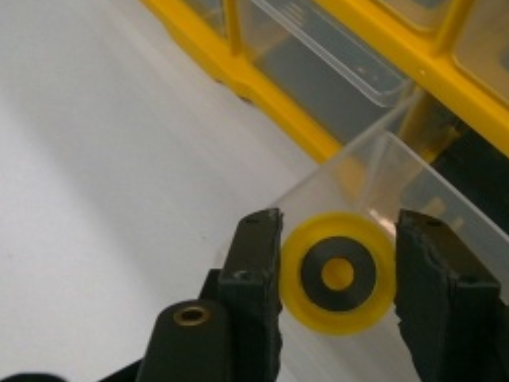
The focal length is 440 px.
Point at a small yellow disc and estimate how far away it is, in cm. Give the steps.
Position in the image: (340, 227)
Edges: (337, 213), (337, 334)
Size in pixels = 334 - 213 = 121 px
Physical size ≈ 2.5 cm
Depth = focal length * physical size / size in pixels = 440 * 2.5 / 121 = 9.1 cm
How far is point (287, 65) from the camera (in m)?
0.24
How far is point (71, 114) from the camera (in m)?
0.28
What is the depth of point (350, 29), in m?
0.17
